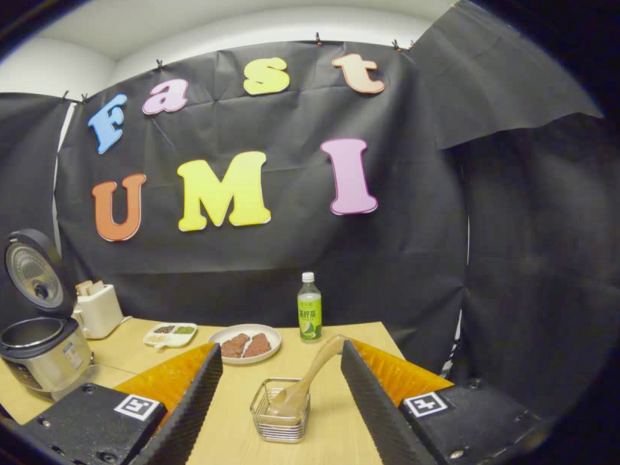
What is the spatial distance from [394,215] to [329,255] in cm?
28.5

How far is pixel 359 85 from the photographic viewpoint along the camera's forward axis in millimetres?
822

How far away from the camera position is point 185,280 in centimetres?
78.9

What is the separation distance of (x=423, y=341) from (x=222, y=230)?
954 mm

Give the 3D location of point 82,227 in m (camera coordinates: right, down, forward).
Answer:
(-1.001, -0.054, 0.714)

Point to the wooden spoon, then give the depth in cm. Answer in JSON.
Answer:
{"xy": [306, 377], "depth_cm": 28.7}

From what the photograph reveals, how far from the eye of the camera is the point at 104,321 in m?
0.517

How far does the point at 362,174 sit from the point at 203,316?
2.716 ft

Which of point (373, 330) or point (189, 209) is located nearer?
point (373, 330)

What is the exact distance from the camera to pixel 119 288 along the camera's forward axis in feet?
2.454

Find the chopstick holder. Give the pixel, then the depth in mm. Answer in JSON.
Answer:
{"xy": [279, 419], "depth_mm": 222}

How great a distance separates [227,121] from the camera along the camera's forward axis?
816 mm

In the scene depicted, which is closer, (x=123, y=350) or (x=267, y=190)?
(x=123, y=350)

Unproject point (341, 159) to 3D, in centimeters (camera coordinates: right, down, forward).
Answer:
(11.7, -29.1, 81.3)

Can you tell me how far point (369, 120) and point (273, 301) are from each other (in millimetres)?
841

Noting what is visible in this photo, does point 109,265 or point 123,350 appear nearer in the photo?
point 123,350

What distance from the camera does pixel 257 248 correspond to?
81.2 centimetres

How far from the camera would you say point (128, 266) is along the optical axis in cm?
75.8

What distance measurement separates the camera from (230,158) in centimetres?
82.7
